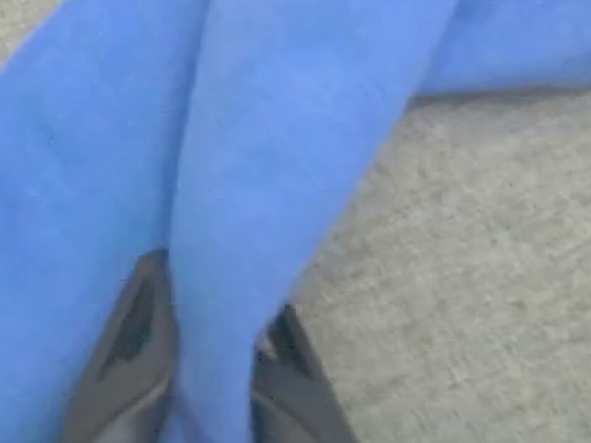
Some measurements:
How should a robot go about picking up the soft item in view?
Pinch a raised fold and lift gently
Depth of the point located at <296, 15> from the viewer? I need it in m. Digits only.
0.091
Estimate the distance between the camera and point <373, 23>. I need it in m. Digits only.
0.092
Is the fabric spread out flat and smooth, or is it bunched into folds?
Bunched into folds
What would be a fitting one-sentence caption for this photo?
A dark gripper reaches for soft blue fabric lying on a grey, textured surface.
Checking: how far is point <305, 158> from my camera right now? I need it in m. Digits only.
0.088
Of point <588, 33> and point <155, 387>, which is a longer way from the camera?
point <588, 33>
